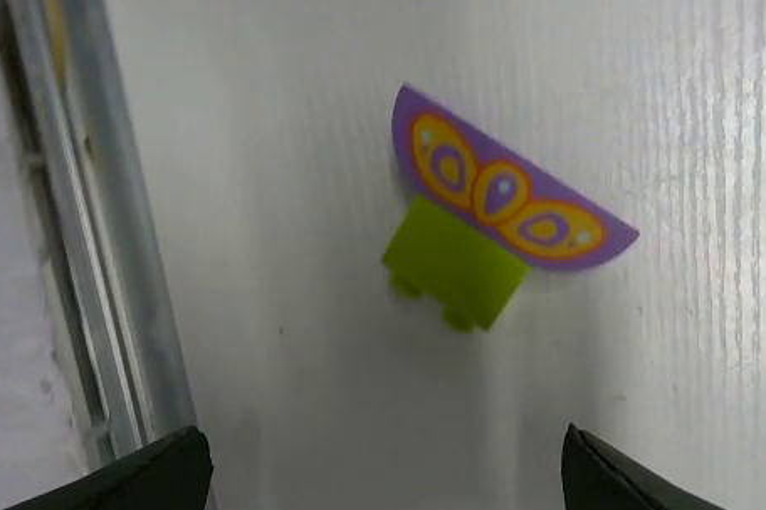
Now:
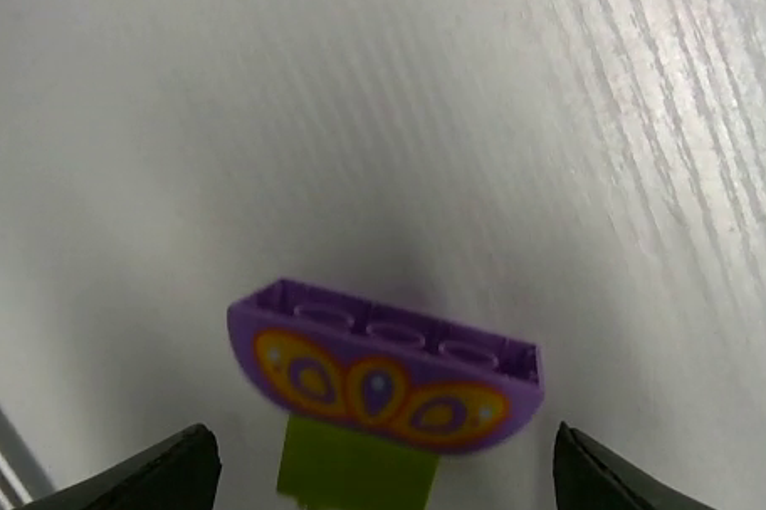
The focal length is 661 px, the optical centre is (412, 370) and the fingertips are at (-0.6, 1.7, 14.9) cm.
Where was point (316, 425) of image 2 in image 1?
[437, 210]
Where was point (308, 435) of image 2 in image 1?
[426, 218]
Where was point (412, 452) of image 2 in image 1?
[510, 257]
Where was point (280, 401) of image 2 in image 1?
[416, 180]
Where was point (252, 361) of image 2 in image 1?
[406, 136]
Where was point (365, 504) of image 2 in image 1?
[451, 295]
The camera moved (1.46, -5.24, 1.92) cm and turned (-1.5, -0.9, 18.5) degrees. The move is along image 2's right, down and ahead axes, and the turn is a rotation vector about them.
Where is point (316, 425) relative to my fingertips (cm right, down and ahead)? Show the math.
Match in image 1: (437, 210)
Lens distortion: small
Without the rotation = (437, 210) rotated by (1.5, 0.9, -18.5) degrees = (392, 191)
Disparity in y = 191 - 425 = -234 px
Pixels from centre = 191 - 370 = -179 px
Depth = (focal length × move down - pixels from centre × move ahead) / disparity = (661 × (-5.24) - (-179) × 1.92) / (-234) = (-3463.64 - (-343.68)) / (-234) = -3119.96 / (-234) = 13.3 cm
Right of the camera = (x - centre x) × depth / focal length = (316 - 412) × 13.3 / 661 = -1.9 cm
Down from the camera = (y - centre y) × depth / focal length = (425 - 370) × 13.3 / 661 = 1.1 cm
Offset = (right, down, depth) - fingertips = (-1.9, 1.1, 13.3) - (-0.6, 1.7, 14.9) = (-1.3, -0.6, -1.6) cm
Between the fingers? maybe
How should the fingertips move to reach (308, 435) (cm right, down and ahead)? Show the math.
Match in image 1: (426, 218)
Lens distortion: small
Without the rotation = (426, 218) rotated by (1.5, 0.9, -18.5) degrees = (384, 202)
Disparity in y = 202 - 435 = -233 px
Pixels from centre = 202 - 370 = -168 px
Depth = (focal length × move down - pixels from centre × move ahead) / disparity = (661 × (-5.24) - (-168) × 1.92) / (-233) = (-3463.64 - (-322.56)) / (-233) = -3141.08 / (-233) = 13.5 cm
Right of the camera = (x - centre x) × depth / focal length = (308 - 412) × 13.5 / 661 = -2.1 cm
Down from the camera = (y - centre y) × depth / focal length = (435 - 370) × 13.5 / 661 = 1.3 cm
Offset = (right, down, depth) - fingertips = (-2.1, 1.3, 13.5) - (-0.6, 1.7, 14.9) = (-1.5, -0.4, -1.4) cm
Between the fingers? maybe
